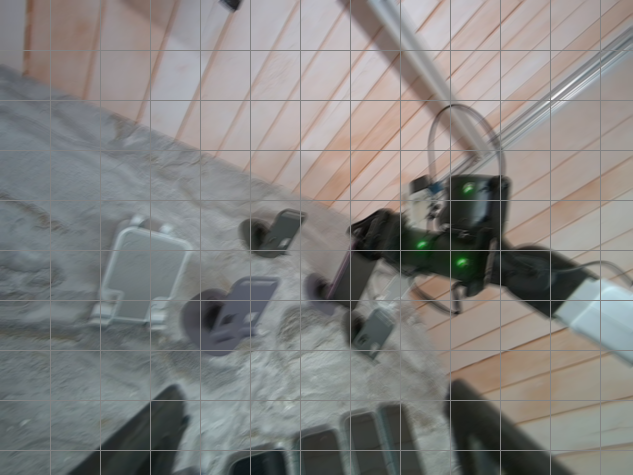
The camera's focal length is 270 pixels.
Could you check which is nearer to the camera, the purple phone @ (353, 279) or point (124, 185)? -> It looks like point (124, 185) is nearer.
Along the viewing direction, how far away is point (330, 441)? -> Roughly 35.2 cm.
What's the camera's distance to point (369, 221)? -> 44.3 cm or so.
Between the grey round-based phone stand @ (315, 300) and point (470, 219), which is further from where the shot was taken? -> The grey round-based phone stand @ (315, 300) lies farther out.
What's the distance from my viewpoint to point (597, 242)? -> Approximately 60.1 cm.
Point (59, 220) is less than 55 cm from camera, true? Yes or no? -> Yes
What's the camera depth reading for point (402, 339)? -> Looks like 63.8 cm.
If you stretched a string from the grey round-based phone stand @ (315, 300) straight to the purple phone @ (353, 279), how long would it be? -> approx 8.5 cm
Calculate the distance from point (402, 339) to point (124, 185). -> roughly 62.3 cm
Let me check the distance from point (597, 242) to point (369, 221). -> approx 56.6 cm
